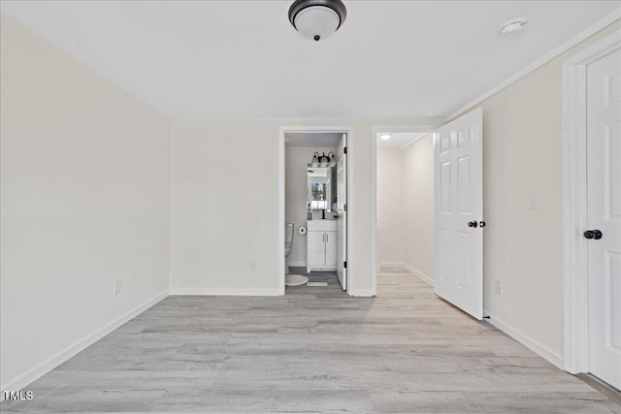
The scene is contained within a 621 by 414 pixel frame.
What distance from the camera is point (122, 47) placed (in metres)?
2.02

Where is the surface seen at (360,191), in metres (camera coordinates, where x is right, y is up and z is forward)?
(0.62, 0.19, 3.60)

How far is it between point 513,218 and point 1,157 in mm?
3567

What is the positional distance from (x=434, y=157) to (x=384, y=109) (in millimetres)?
868

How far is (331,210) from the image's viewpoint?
5.20 meters

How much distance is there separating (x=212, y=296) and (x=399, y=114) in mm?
3119

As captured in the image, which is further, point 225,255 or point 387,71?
point 225,255

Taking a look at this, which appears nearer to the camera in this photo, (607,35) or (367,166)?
(607,35)

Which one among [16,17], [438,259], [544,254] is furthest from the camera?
[438,259]

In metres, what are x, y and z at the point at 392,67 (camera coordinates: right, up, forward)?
(0.64, 1.08, 2.27)

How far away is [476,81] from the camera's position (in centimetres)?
254

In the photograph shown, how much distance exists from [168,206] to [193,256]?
2.26ft

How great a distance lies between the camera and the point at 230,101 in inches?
119

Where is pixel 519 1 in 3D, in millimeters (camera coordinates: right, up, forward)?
(1107, 1089, 1550)

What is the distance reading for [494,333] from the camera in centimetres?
253

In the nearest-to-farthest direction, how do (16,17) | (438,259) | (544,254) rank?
(16,17) < (544,254) < (438,259)

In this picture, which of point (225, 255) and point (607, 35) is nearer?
point (607, 35)

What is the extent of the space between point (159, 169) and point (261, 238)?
1.42m

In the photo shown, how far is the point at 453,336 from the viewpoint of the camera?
2447 mm

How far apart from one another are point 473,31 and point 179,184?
330cm

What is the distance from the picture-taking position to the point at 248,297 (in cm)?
354

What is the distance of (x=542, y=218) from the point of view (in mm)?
2162

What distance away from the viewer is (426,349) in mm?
2229
